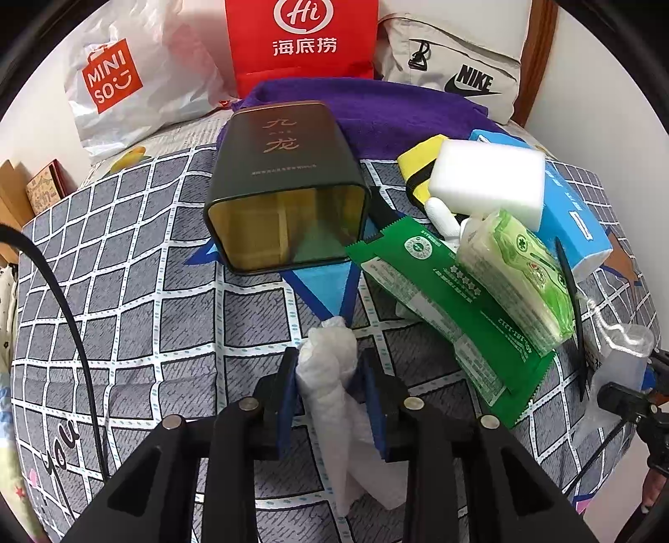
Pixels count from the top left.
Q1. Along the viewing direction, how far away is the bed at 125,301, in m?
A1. 0.135 metres

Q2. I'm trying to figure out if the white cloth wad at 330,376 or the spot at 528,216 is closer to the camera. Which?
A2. the white cloth wad at 330,376

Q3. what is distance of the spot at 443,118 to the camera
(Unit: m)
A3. 0.294 metres

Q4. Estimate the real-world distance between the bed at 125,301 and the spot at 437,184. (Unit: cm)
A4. 22.7 centimetres

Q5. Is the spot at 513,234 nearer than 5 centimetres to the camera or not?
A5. no

